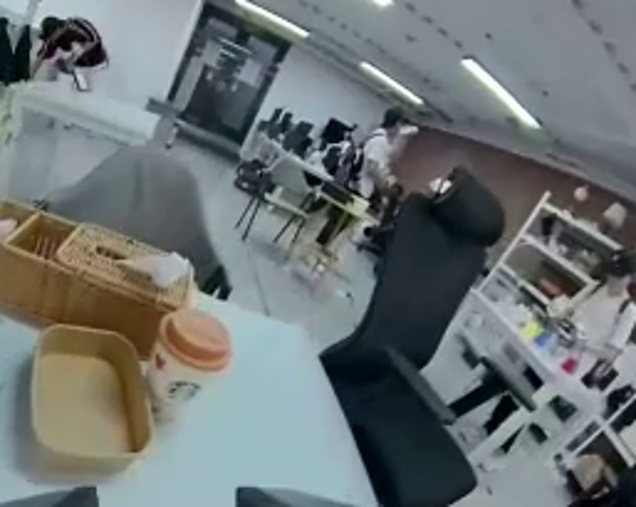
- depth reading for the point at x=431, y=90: 6.14 m
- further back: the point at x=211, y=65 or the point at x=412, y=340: the point at x=211, y=65
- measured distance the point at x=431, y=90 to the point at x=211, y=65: 3.42 m
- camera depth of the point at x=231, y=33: 5.43 m
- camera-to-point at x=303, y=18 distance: 5.53 m
